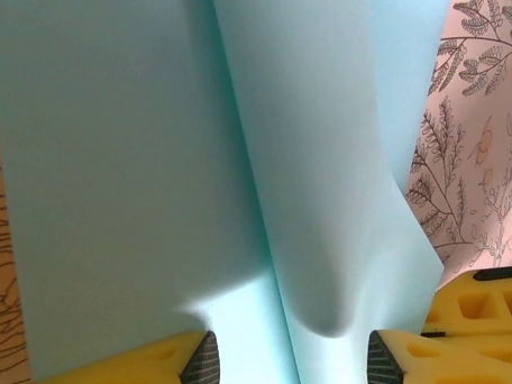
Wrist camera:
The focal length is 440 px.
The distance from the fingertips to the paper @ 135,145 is 54 millimeters.
